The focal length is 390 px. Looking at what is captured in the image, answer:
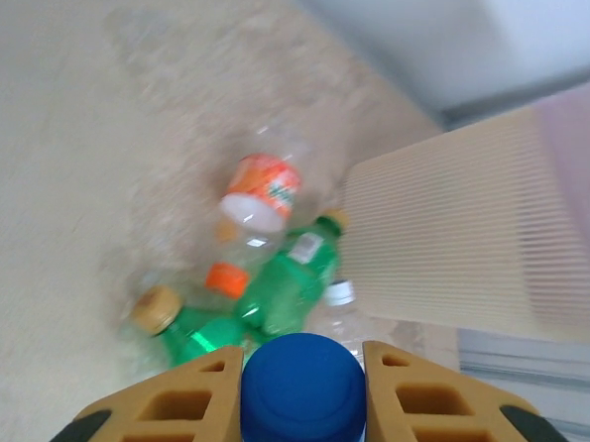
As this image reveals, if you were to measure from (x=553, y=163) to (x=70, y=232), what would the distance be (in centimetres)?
35.8

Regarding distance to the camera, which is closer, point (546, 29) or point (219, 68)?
point (219, 68)

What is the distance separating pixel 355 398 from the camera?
8.1 cm

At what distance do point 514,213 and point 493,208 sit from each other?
0.058 ft

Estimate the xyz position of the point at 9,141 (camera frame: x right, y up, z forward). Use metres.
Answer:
(-0.174, 0.049, 0.235)

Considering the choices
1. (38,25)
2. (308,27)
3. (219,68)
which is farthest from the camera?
(308,27)

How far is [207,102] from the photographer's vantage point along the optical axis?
34.8 centimetres

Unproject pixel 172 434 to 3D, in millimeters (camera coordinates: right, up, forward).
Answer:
(-19, -32, 58)

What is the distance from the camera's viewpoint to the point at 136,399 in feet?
0.220

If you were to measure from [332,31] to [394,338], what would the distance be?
427mm

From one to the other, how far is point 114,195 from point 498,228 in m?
0.305

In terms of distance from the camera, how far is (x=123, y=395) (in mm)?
69

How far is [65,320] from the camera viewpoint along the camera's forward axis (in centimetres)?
24.6

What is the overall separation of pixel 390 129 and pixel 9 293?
0.523 meters

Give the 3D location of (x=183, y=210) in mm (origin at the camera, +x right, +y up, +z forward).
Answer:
(-91, 9, 318)

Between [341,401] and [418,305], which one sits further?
[418,305]

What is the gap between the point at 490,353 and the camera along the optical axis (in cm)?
72.2

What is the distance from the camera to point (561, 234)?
11.36 inches

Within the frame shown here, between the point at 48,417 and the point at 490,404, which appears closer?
the point at 490,404

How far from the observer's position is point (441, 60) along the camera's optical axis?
0.691 m

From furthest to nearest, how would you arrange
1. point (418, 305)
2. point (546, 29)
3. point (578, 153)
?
point (546, 29)
point (418, 305)
point (578, 153)

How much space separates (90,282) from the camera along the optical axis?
25.9 cm

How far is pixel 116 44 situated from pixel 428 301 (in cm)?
35.8
